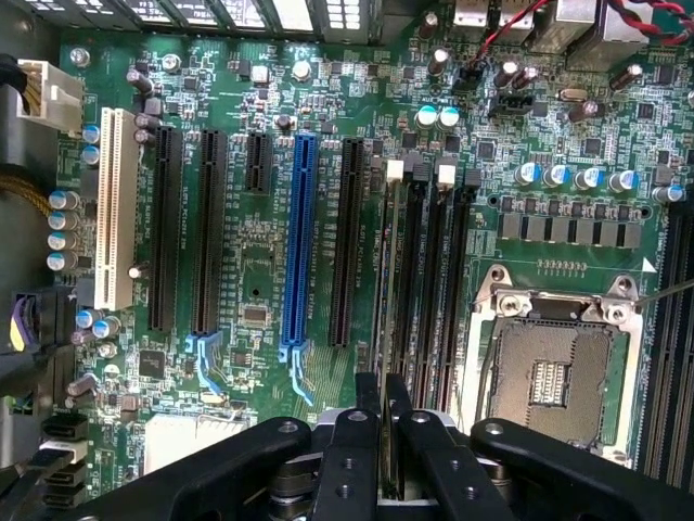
From the lens, pixel (55, 275) is about 19.7 cm away.
In this image, the depth of pixel (405, 360) is roughly 19.2 cm.
The z-distance from the camera to pixel (446, 76) is 18.6 cm.
In camera coordinates, pixel (231, 167) has a depth of 19.2 cm.
In camera coordinates, pixel (376, 369) has a depth of 19.4 cm.
